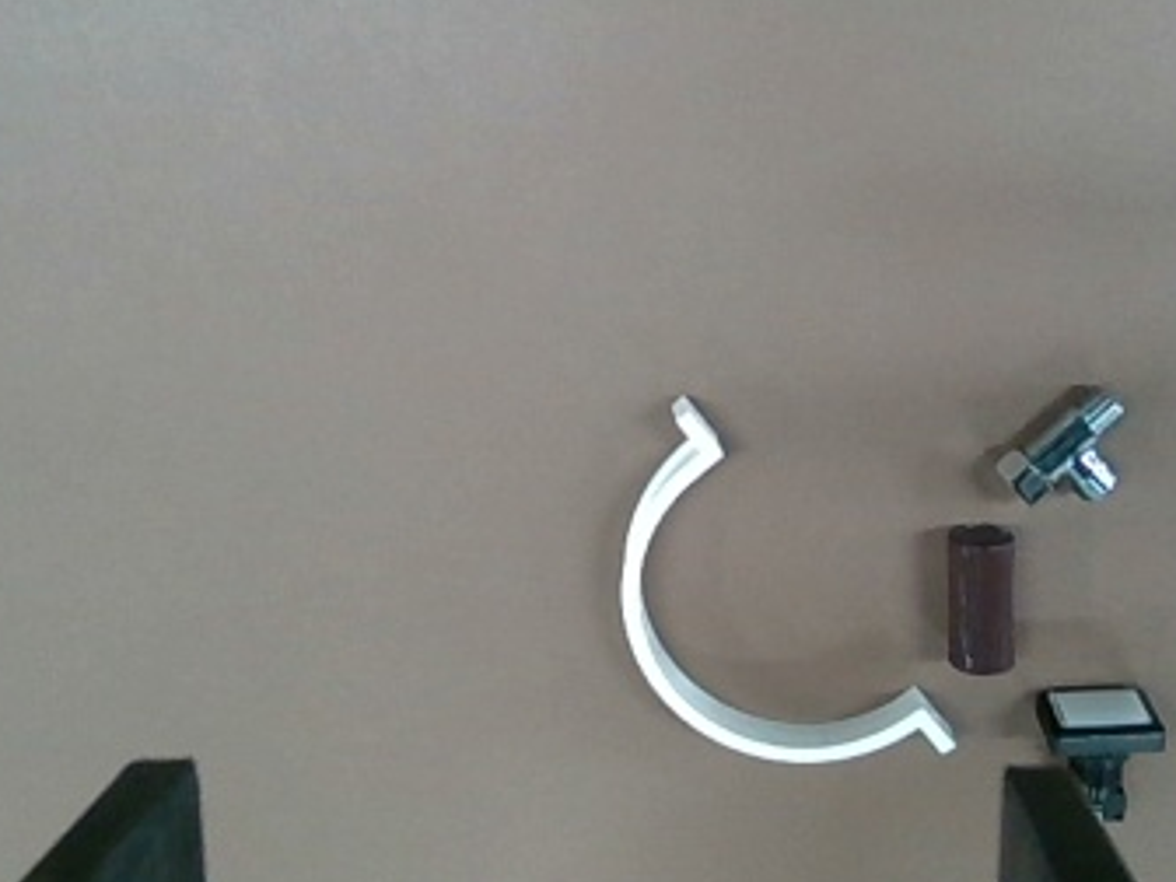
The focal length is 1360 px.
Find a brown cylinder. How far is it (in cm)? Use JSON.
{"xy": [981, 551], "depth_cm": 58.8}
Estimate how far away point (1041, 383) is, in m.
0.60
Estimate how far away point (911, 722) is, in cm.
61.0
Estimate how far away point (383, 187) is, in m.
0.58
